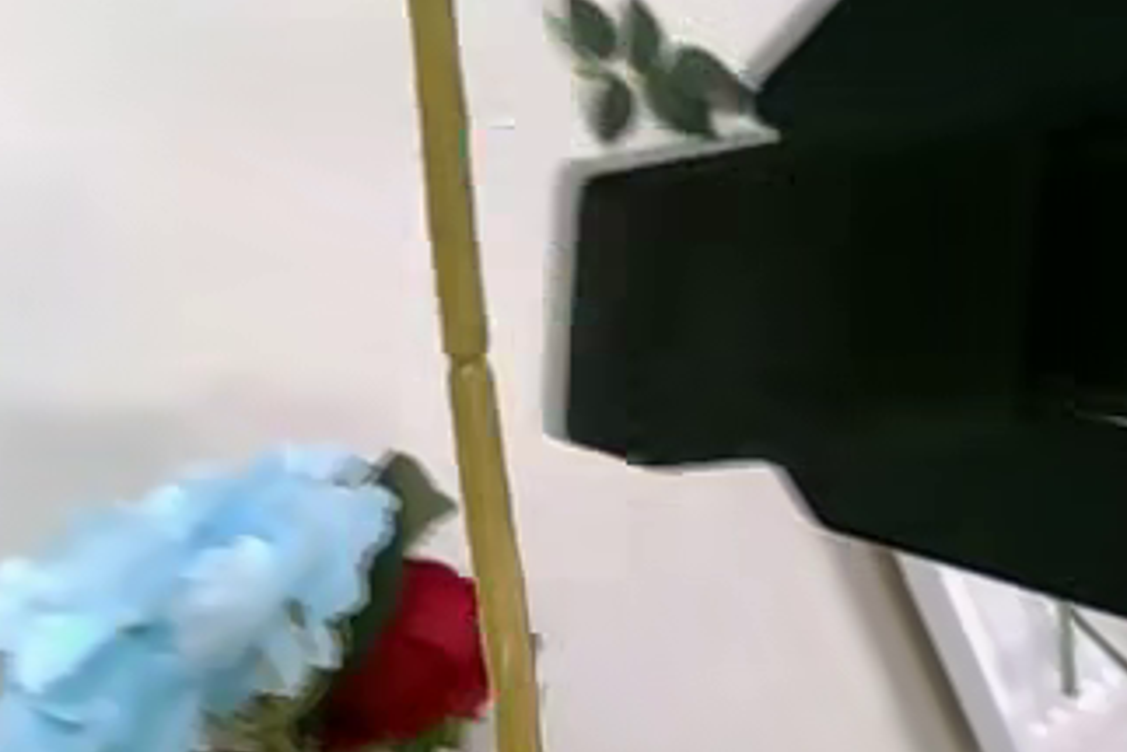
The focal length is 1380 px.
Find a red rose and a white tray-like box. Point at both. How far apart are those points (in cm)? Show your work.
Red rose: pixel (421, 655), depth ≈ 46.7 cm
White tray-like box: pixel (1076, 704), depth ≈ 80.3 cm
Offset in the image plane ≈ 36.4 cm
Depth offset = 80.3 − 46.7 = 33.6 cm
Straight-line distance = √(offset in the image plane² + depth offset²) = √(36.4² + 33.6²) = 49.5 cm
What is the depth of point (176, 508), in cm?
42.1
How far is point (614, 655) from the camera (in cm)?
60.8
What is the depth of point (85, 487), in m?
0.480
